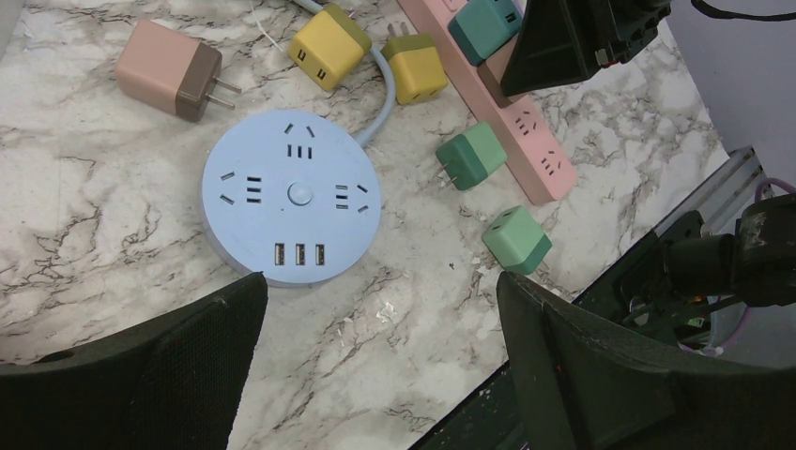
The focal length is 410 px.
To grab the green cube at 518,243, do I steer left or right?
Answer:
right
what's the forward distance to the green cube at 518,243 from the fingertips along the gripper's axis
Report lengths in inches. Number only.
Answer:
4.6
